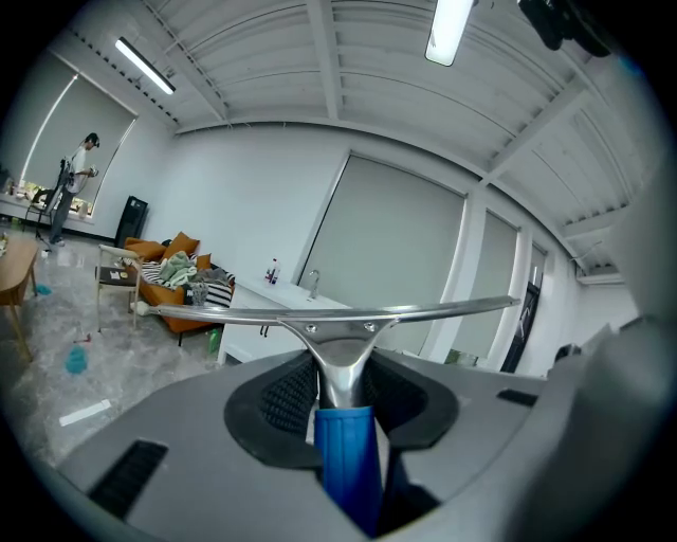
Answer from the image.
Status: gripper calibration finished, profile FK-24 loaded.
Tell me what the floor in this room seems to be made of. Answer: The floor seems to be made of polished grey stone or marble-look tile.
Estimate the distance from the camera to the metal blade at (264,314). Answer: The metal blade at (264,314) is at a depth of 0.4 ft.
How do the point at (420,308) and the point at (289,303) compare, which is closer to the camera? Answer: Of the point at (420,308) and the point at (289,303), the lower depth value goes to the point at (420,308).
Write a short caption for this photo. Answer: Fisheye view of a squeegee in a bright room
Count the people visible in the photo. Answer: One person
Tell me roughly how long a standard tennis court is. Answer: A standard tennis court is about 23.77 metres (78 feet) long.
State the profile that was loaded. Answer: FK-24
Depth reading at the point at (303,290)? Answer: The image puts the point at (303,290) at a depth of 5.0 ft.
